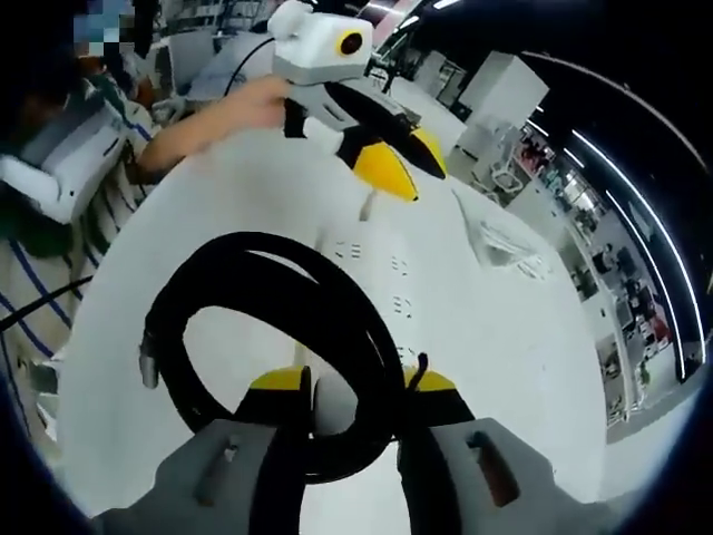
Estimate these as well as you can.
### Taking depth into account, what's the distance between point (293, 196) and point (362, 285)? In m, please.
0.144

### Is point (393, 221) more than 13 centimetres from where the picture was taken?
Yes

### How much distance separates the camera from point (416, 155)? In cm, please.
18.3

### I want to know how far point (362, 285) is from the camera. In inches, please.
7.7

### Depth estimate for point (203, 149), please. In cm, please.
25.4

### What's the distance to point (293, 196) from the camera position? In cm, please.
26.5

